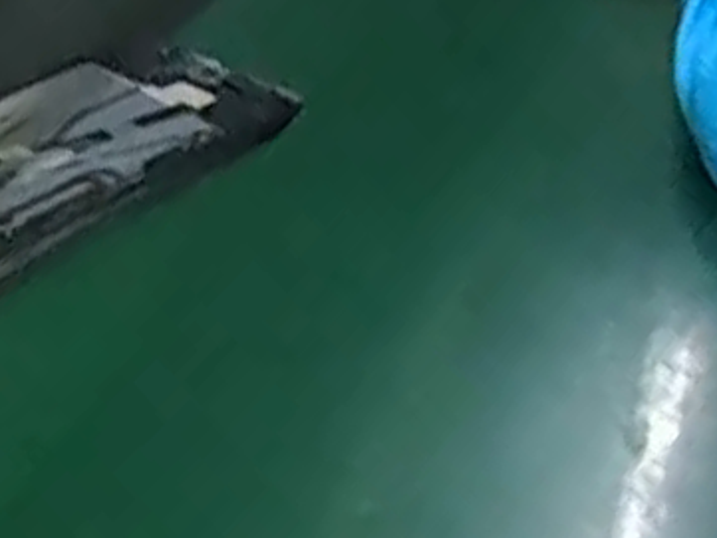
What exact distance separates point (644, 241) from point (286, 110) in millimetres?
212

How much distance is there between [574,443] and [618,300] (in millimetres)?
101

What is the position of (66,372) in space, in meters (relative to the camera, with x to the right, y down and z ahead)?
(-0.126, 0.044, 0.573)

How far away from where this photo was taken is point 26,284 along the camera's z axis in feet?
1.962

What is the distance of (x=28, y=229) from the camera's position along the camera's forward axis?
0.662 metres

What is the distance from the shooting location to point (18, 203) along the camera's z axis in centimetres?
68.4

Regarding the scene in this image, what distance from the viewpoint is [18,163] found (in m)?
0.718

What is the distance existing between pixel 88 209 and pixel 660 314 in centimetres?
28.5

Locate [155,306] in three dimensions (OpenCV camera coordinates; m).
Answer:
(-0.088, 0.016, 0.580)

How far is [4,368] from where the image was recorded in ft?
1.905

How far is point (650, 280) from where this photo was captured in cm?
62.4

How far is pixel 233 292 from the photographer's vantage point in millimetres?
596

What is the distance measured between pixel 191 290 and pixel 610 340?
0.616 feet

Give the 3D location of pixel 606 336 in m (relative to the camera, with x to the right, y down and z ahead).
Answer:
(0.111, 0.030, 0.595)

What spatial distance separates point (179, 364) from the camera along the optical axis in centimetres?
56.7

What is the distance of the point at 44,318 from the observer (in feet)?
1.922

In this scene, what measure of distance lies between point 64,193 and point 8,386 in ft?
0.461

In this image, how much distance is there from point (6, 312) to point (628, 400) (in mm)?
275
